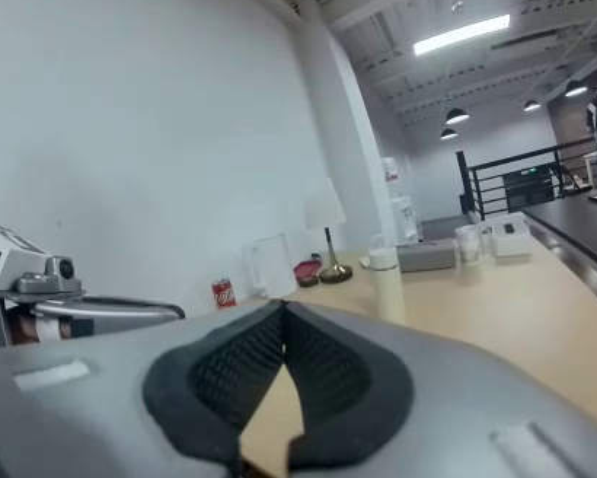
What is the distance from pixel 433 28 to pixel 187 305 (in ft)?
12.920

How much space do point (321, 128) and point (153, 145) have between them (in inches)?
50.42

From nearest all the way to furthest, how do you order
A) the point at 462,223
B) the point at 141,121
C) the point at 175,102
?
the point at 141,121 < the point at 175,102 < the point at 462,223

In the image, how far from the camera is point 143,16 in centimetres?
44.7

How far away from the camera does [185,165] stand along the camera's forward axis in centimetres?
66.2

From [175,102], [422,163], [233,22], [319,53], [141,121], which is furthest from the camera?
[422,163]

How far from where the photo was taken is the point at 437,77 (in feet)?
11.397

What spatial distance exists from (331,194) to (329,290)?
333mm

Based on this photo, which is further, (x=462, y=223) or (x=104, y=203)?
(x=462, y=223)

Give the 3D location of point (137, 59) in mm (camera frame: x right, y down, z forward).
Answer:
(-552, -587, 475)

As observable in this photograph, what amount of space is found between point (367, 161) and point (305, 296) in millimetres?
1198

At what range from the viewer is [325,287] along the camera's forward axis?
2.632 ft

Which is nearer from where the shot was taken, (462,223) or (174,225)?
(174,225)

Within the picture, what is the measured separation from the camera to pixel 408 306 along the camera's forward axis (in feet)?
1.763

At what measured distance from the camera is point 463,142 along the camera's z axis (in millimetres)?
4446

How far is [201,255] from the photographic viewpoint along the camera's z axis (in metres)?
0.708

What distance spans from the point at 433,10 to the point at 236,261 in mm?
3434

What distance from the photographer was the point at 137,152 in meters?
0.524

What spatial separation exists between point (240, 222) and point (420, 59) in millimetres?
3925

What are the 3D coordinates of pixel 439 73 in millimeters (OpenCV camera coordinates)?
(2974, -3180, 3283)

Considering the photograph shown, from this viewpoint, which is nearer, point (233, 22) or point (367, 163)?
point (233, 22)

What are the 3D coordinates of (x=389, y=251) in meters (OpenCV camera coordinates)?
(0.185, 0.029, 0.442)

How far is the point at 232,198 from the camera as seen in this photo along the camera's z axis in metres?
0.827
